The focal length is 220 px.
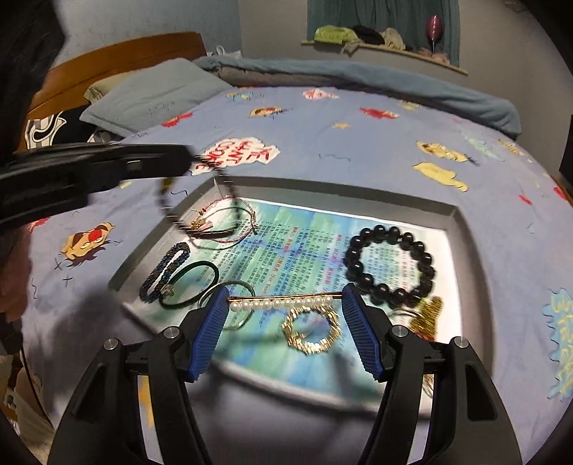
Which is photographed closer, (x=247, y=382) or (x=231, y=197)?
(x=247, y=382)

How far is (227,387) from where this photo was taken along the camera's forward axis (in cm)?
11.6

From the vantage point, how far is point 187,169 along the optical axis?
0.378 feet

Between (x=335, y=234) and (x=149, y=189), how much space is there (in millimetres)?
302

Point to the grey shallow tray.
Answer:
[463,229]

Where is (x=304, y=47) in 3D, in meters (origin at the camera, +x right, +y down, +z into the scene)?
(0.181, -1.794, 1.580)

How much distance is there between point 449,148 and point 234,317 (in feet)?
1.771

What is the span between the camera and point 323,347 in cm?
13.5

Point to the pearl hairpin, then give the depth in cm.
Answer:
[283,303], 11.9 cm

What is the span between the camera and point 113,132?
0.563 metres

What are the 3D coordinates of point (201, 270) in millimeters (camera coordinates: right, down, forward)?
(-79, 35, 194)

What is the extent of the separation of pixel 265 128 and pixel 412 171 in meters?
0.332

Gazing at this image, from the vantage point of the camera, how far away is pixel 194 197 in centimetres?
24.5

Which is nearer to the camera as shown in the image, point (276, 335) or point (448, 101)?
point (276, 335)

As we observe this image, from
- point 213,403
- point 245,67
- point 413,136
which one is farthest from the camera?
point 245,67

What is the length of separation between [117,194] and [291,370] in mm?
409

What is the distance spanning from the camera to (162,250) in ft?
0.673

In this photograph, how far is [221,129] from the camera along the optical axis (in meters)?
0.502

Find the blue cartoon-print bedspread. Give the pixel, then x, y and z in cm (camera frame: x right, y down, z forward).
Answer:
(322,118), at (9.5, -29.7, 51.5)

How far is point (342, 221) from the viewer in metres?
0.227
